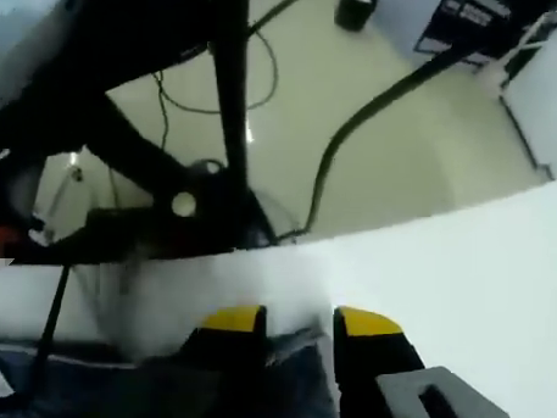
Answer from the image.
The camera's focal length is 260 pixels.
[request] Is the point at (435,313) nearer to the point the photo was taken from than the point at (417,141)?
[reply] Yes.
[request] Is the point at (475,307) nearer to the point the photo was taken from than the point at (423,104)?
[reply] Yes.
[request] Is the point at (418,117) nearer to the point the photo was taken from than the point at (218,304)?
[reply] No.
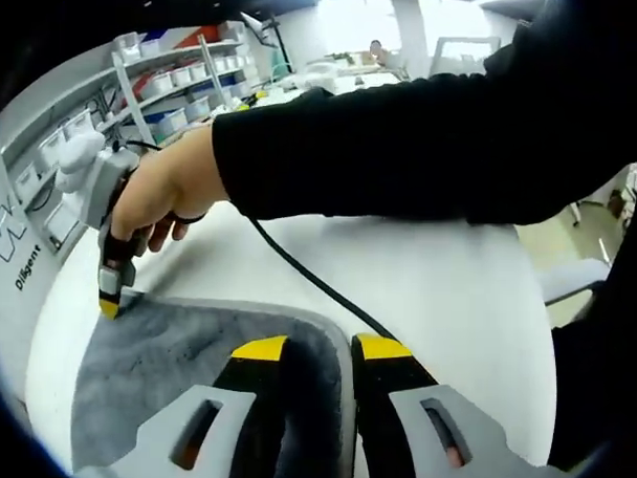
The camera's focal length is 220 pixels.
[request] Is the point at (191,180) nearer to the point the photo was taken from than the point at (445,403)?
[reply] No.
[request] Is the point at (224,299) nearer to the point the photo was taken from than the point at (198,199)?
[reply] No.
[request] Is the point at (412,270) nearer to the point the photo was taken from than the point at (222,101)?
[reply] Yes.
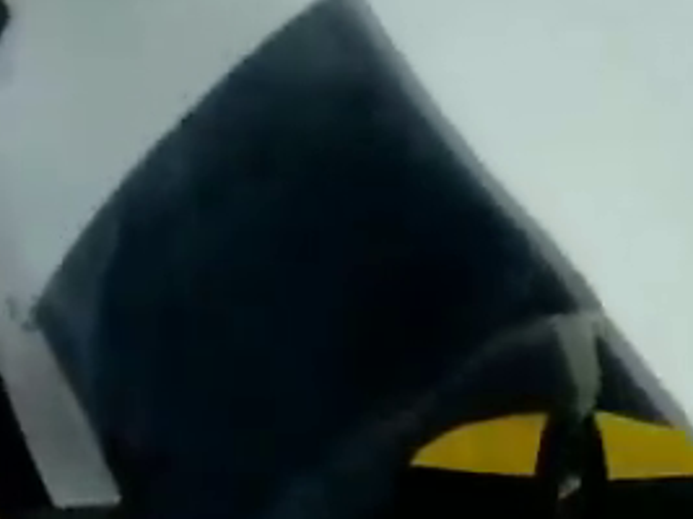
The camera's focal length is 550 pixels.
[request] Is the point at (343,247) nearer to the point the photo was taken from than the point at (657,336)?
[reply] No.
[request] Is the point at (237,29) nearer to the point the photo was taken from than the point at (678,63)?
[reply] No.
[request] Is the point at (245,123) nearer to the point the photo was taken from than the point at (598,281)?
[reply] No.
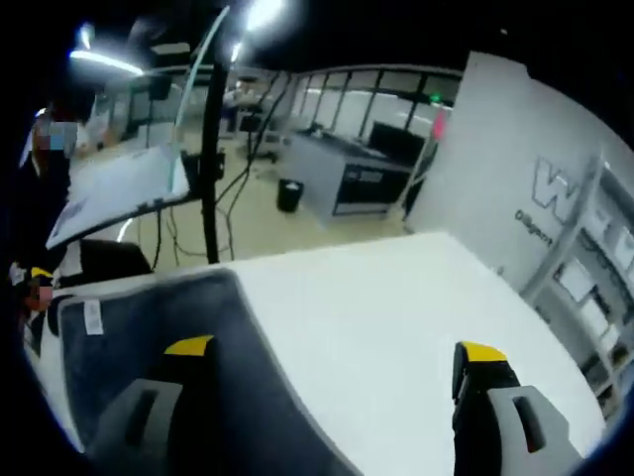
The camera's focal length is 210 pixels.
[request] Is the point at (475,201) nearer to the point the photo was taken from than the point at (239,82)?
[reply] Yes.
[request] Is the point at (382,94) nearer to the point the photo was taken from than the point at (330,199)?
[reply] No.
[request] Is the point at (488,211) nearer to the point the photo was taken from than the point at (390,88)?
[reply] Yes.
